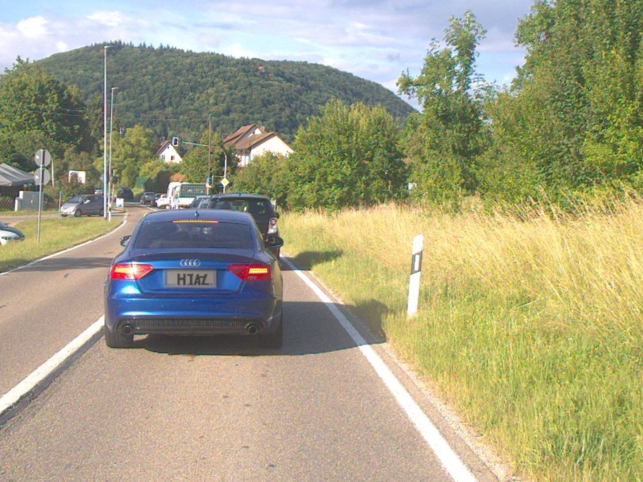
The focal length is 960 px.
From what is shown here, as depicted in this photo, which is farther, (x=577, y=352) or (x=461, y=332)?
(x=461, y=332)

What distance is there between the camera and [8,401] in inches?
279

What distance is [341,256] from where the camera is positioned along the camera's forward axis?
73.2ft

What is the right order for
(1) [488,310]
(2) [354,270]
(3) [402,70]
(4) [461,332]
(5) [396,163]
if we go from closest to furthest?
(4) [461,332]
(1) [488,310]
(2) [354,270]
(3) [402,70]
(5) [396,163]

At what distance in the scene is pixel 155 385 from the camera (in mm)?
7999

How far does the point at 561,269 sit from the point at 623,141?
5576 millimetres

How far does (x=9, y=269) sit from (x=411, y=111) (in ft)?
99.0

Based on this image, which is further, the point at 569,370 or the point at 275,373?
the point at 275,373

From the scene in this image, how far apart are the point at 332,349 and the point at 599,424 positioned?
4304mm

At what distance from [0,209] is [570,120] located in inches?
2517

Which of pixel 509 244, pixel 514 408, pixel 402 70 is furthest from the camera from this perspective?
pixel 402 70

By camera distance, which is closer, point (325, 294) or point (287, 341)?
point (287, 341)

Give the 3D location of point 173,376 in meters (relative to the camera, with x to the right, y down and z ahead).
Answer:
(-1.29, 1.12, 8.35)

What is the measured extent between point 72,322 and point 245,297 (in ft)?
11.9

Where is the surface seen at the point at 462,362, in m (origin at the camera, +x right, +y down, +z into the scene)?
(1.21, 1.00, 8.35)

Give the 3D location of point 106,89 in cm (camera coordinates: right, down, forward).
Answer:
(-1308, -879, 5760)

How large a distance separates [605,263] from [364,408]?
5035 millimetres

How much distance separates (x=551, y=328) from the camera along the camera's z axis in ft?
30.6

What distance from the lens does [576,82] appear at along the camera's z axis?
62.4ft

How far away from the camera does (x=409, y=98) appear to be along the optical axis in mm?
48545

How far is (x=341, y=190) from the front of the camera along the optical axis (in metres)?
51.9

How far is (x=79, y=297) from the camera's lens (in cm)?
1500

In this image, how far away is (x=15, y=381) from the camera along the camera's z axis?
26.1 ft
